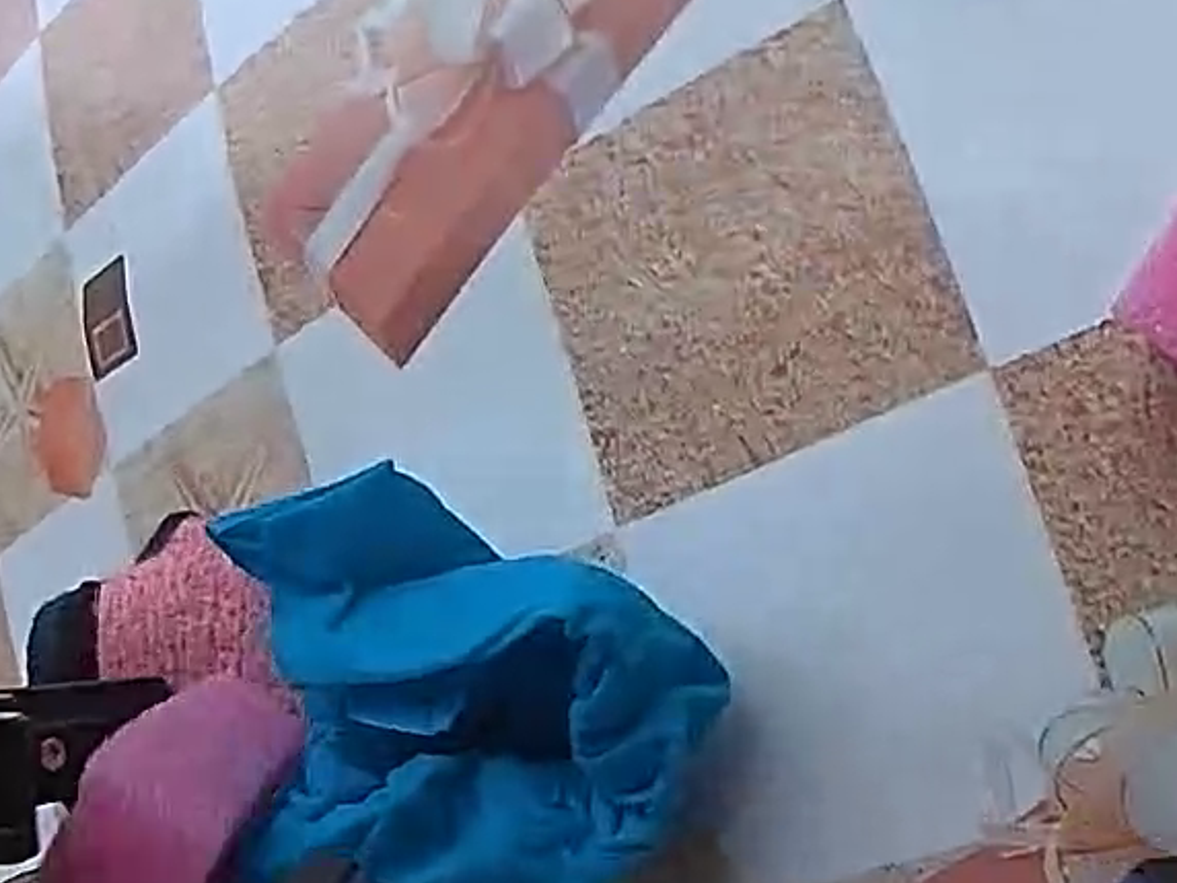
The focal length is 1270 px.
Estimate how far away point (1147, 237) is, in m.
0.163
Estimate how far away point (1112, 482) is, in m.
0.167
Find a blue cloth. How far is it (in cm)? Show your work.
Pixel: (509, 721)
Edge pixels: (308, 712), (723, 705)
Apparent size = √((723 − 308)² + (712 − 705)²) = 415 px
Real size ≈ 5.9 cm
Depth = focal length × real size ÷ apparent size = 1270 × 5.9 ÷ 415 = 18.1 cm
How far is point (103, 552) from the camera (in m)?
0.276
